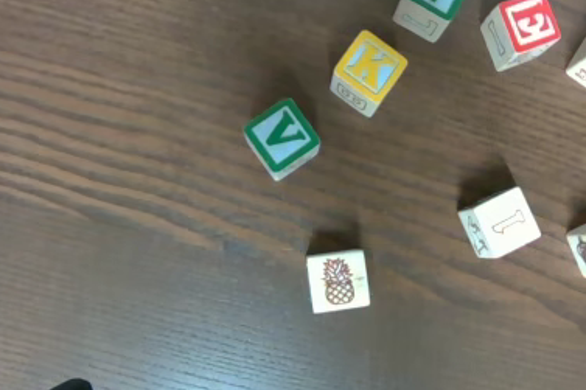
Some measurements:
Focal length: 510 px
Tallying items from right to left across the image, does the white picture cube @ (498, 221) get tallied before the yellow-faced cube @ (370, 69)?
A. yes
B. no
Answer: A.
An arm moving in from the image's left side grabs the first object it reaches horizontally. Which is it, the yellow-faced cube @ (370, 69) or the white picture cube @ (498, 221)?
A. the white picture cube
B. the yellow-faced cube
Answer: B.
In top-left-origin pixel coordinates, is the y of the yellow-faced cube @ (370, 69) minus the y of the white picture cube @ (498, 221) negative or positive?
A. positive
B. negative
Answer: B.
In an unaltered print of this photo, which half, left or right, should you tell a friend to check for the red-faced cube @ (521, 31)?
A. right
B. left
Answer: A.
